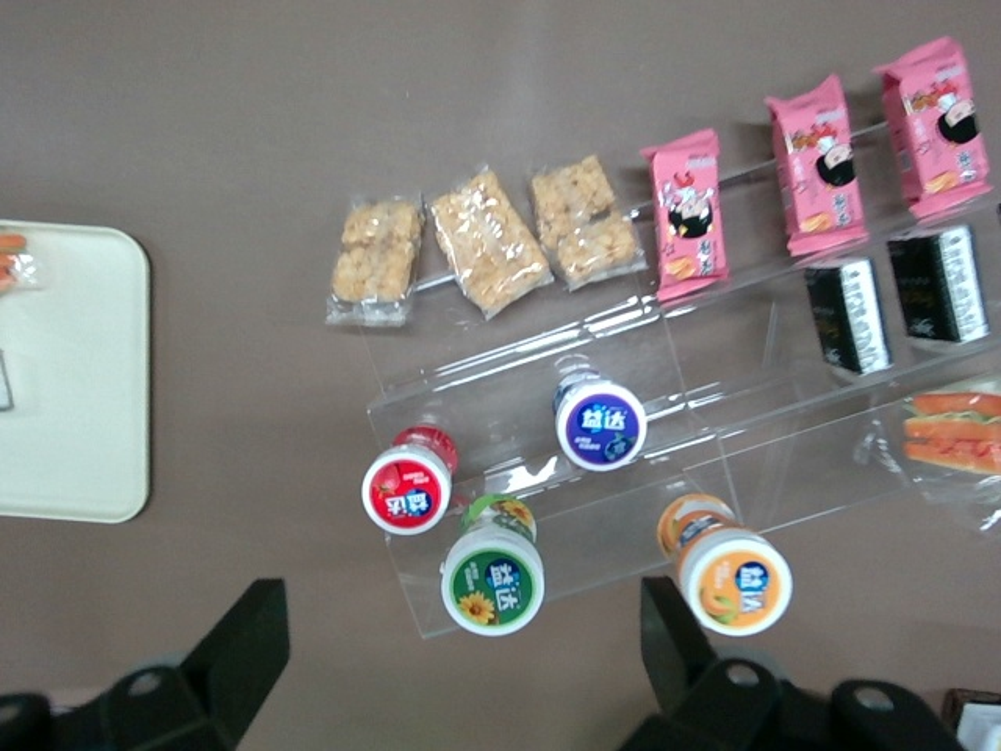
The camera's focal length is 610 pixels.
Would the green label near (491,582) go between two walls 0.02 metres apart? Write 1 for yes and 0 for no.
0
